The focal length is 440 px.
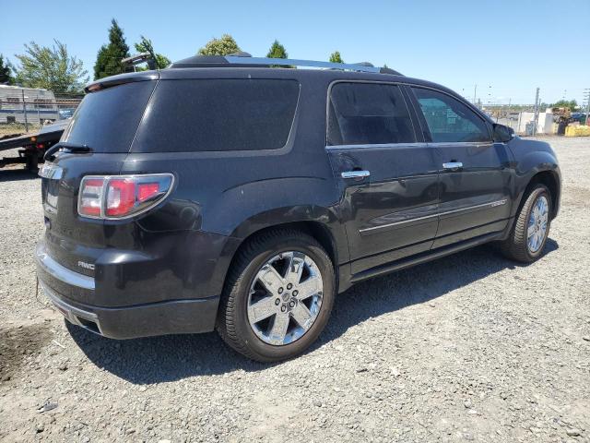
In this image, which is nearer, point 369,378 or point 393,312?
point 369,378

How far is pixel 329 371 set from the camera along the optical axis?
2764 millimetres

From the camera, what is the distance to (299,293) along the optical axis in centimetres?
284

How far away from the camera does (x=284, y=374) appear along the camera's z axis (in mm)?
2750

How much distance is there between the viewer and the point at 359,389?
257 cm

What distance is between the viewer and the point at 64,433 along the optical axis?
2.22 metres

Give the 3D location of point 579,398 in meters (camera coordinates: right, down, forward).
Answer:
(1.61, 1.00, 2.49)

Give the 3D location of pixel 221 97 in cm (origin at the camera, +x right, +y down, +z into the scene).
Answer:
(-44, -74, 262)

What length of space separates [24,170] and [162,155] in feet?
37.9

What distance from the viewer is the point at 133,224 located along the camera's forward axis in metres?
2.27

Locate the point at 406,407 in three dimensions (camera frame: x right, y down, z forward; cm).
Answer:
(61, 102, 242)

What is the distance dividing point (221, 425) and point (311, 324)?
2.94ft

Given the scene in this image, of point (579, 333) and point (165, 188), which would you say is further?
point (579, 333)

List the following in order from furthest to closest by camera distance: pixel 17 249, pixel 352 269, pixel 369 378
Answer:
pixel 17 249 > pixel 352 269 > pixel 369 378

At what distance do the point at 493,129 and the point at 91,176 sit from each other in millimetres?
3636

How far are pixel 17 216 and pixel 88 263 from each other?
534 cm

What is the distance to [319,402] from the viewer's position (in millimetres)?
2463

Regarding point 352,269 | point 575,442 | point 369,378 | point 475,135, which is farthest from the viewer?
point 475,135

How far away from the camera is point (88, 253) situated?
2365 mm

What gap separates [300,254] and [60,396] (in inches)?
63.6

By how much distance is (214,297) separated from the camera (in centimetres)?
252

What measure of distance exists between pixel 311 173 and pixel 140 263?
1.17 meters

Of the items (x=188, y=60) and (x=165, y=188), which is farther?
(x=188, y=60)
